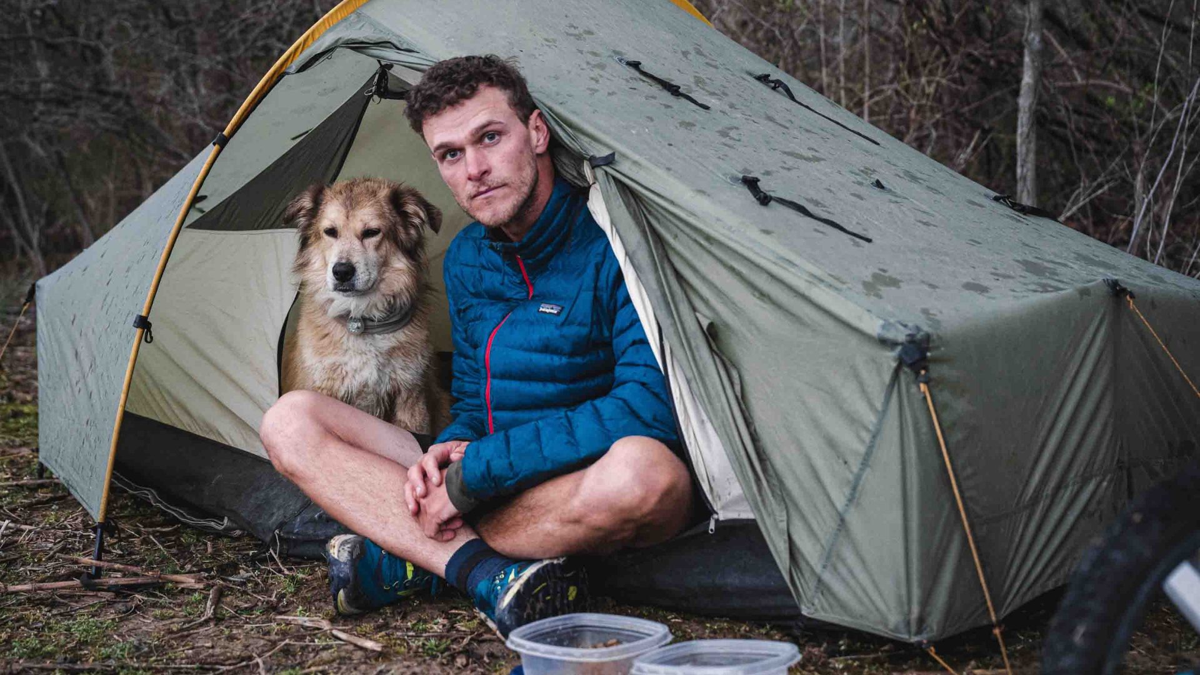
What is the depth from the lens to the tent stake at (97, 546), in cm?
307.0
